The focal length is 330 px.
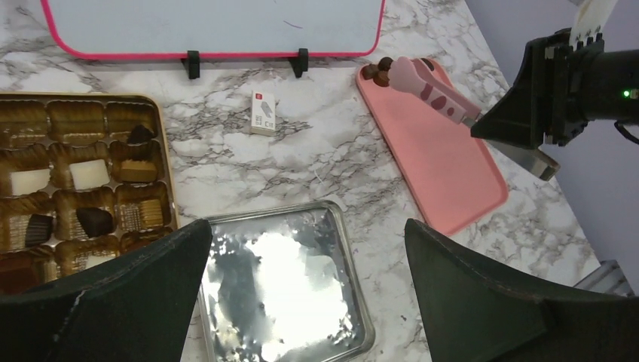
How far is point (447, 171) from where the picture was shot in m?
0.553

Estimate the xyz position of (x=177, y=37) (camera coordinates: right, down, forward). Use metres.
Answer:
(-0.167, -0.170, 0.372)

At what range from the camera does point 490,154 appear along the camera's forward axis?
605 millimetres

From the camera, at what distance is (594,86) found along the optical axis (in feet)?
0.888

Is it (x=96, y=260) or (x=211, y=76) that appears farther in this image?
(x=211, y=76)

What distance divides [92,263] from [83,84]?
0.672 feet

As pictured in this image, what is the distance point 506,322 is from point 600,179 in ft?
2.634

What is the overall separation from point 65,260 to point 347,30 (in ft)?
1.448

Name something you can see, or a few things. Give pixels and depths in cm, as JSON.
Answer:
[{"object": "gold tin", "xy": [166, 181], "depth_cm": 30.3}, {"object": "silver lid", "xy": [279, 294], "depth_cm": 36.1}, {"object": "pink tray", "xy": [452, 166], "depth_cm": 56.3}]

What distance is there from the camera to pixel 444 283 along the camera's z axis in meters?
0.103

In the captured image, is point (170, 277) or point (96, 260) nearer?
point (170, 277)

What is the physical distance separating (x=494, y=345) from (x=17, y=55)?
18.37 inches

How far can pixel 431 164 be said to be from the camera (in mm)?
542

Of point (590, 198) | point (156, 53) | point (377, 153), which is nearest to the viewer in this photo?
point (156, 53)

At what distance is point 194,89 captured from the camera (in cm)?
40.4

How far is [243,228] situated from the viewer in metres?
0.370

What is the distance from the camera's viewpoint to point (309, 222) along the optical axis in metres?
0.408

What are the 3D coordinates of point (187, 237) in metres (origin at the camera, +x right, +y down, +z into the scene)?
(-0.051, 0.020, 0.121)
